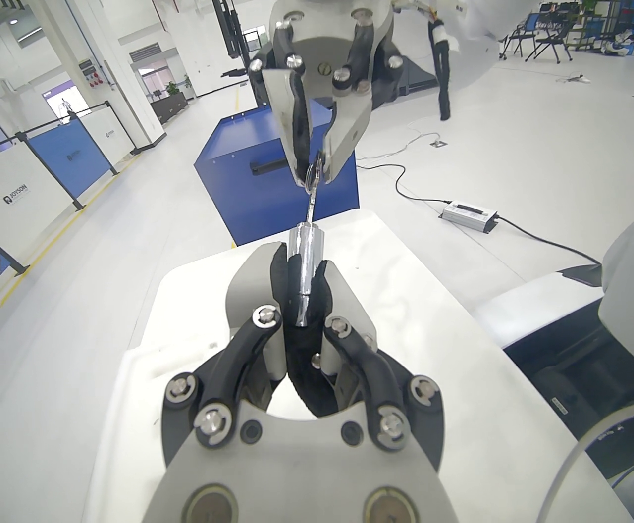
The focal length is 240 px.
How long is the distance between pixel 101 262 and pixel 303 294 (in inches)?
104.75

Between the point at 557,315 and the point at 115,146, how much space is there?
6481 mm

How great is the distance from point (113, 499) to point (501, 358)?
1.752 feet

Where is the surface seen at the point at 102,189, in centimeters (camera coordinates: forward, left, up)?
(395.8, 350.0, 133.4)

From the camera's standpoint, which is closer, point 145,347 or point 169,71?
point 145,347

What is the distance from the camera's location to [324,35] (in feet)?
0.41

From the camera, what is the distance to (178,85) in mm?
5655

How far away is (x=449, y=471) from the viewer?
0.24 metres

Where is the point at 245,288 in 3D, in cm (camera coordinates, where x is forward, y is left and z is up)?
(9.8, 2.4, -0.9)

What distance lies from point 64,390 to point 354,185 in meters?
1.72

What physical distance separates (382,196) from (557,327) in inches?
56.80

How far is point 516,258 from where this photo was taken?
113.6 centimetres

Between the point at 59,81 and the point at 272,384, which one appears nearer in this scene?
the point at 272,384

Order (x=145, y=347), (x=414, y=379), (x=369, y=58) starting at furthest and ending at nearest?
(x=145, y=347), (x=369, y=58), (x=414, y=379)

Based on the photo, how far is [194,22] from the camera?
191.21 inches

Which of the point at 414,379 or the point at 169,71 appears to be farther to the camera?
the point at 169,71

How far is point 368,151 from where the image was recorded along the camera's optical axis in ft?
8.15

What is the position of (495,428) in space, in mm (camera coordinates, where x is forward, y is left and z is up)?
(257, -224, -189)

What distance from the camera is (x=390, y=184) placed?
1.91 meters

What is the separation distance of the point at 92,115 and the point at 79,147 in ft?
3.24

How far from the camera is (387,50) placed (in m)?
0.12

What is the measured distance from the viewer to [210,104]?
5858 millimetres

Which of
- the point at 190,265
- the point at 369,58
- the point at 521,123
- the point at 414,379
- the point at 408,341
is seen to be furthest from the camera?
the point at 521,123
